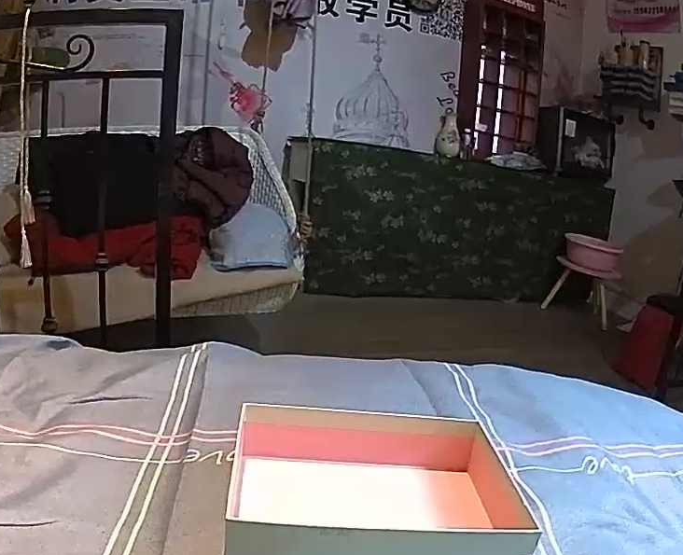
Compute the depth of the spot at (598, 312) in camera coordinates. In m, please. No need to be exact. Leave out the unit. 2.99
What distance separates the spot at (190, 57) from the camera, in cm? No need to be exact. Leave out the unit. 265
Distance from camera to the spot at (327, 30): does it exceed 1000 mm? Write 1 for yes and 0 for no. 1
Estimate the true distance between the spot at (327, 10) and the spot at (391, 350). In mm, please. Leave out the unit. 1853
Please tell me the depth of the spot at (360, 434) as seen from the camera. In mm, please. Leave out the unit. 454
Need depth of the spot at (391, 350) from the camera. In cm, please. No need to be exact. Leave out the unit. 219
